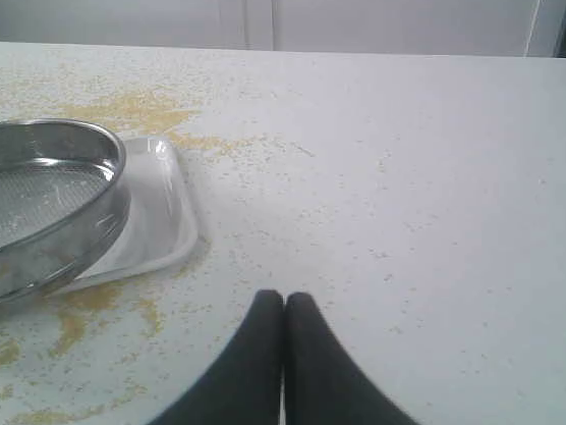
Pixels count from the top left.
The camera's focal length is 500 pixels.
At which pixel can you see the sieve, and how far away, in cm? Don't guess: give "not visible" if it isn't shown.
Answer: (32, 208), 42 cm
